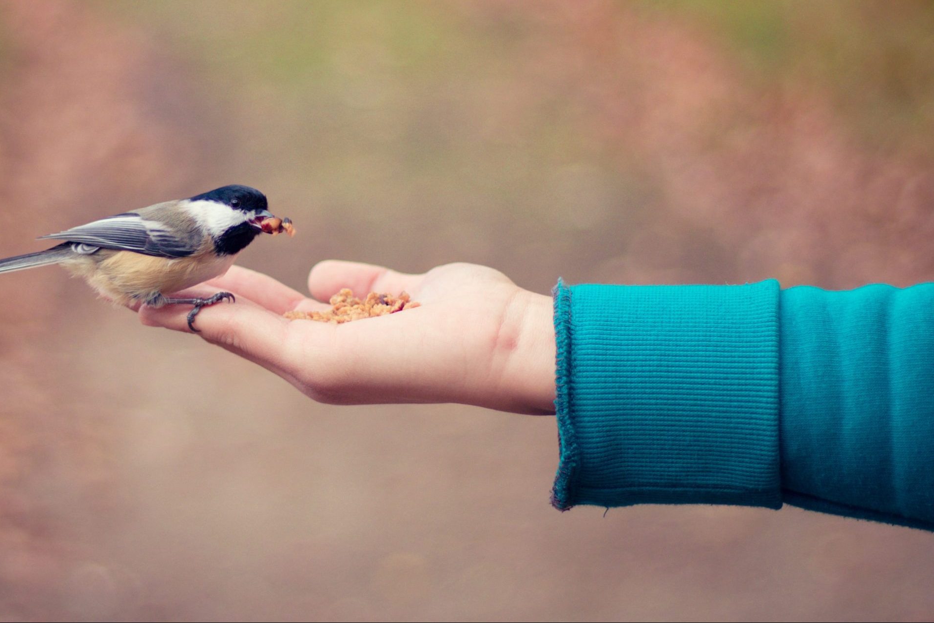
Could you estimate how far the ribbed cuff is from the camera? -> 37.5 cm
need width of the ribbed cuff -> 8.4 cm
